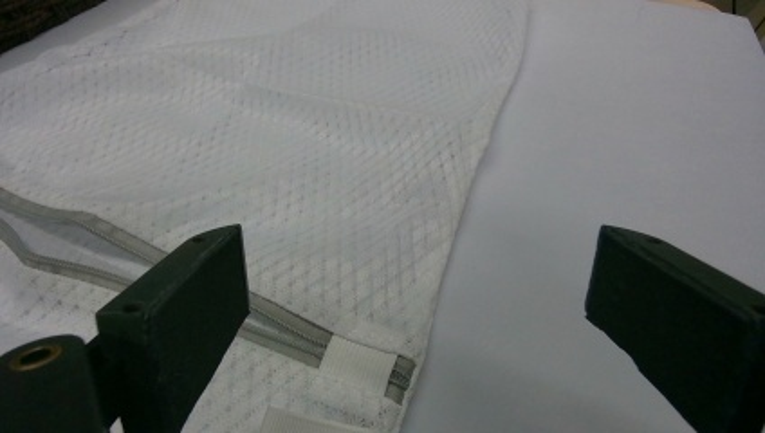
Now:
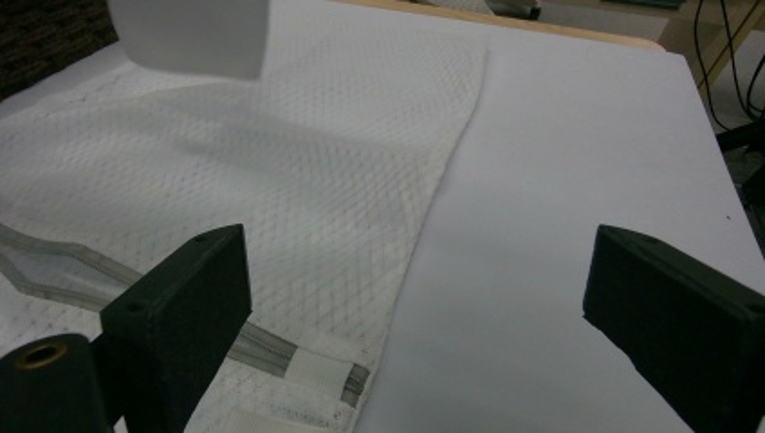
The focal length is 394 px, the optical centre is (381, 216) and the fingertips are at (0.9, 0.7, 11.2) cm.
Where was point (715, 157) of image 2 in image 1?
out of view
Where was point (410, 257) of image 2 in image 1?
[454, 235]
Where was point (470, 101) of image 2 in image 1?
[512, 65]
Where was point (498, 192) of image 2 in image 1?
[548, 165]
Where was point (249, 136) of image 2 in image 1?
[271, 97]
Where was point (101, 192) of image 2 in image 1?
[111, 156]
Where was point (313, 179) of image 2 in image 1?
[342, 146]
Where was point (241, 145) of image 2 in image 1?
[262, 108]
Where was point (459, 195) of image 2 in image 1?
[506, 168]
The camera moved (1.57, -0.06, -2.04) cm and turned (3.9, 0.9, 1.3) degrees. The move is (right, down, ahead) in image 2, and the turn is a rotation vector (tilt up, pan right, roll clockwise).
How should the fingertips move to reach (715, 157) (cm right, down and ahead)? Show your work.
Same point in image 1: out of view, so can't triangulate
Depth: about 24.3 cm
Right of the camera: about 20.8 cm
Down from the camera: about -3.6 cm
Offset = (right, down, depth) - fingertips = (20.8, -3.6, 24.3) - (0.9, 0.7, 11.2) = (19.9, -4.3, 13.1) cm
If I closed now, would that point be between the fingertips? no
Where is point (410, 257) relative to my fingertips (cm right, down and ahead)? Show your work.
Same point in image 1: (454, 235)
Lens distortion: small
Corrected for the turn = (454, 235) rotated by (-3.9, -0.9, -1.3) degrees = (449, 260)
Shift in x = 449 - 410 = 39 px
Pixels from centre = 449 - 381 = 68 px
Depth = (focal length * move right - pixels from centre * move ahead) / shift = (394 * 1.57 - 68 * (-2.04)) / 39 = (618.58 - (-138.72)) / 39 = 757.3 / 39 = 19.4 cm
Right of the camera = (x - centre x) * depth / focal length = (410 - 381) * 19.4 / 394 = 1.4 cm
Down from the camera = (y - centre y) * depth / focal length = (257 - 216) * 19.4 / 394 = 2.0 cm
Offset = (right, down, depth) - fingertips = (1.4, 2.0, 19.4) - (0.9, 0.7, 11.2) = (0.5, 1.3, 8.2) cm
If I closed now, would that point be between the fingertips? no
